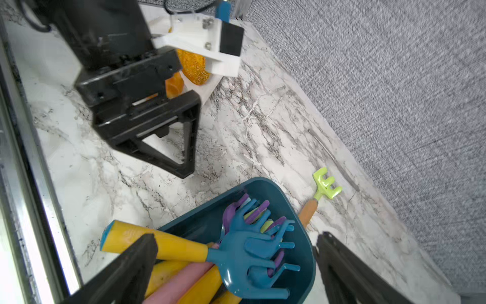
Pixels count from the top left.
Relative to the light green rake at (324,185), is the gripper on the right or the left in this photo?
left
For the blue rake at (237,255) to reach the light green rake at (324,185), which depth direction relative to the camera is needed: farther or closer?
farther
In the camera view, which way is the blue rake at (237,255) from the light green rake at (324,185): left or right?
left
Which vertical direction in the frame gets the blue rake at (237,255) over to the light green rake at (324,185)?
up
